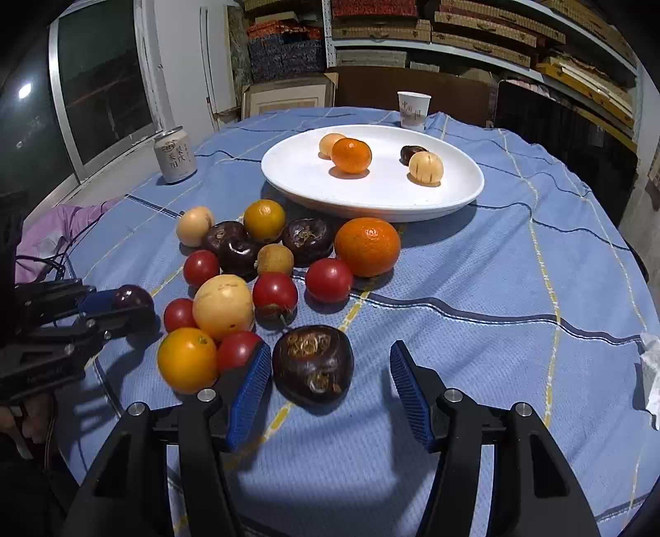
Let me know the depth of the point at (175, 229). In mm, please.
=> I'd estimate 236 mm.
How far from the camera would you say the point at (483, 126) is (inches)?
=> Looks like 37.6 in.
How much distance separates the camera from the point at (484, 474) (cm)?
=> It's about 8.4 cm away.
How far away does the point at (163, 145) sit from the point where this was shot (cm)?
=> It's about 29.7 cm away.
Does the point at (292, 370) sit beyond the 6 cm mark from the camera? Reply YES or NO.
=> YES.
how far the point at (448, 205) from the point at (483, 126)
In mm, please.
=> Somewhere around 1272 mm.
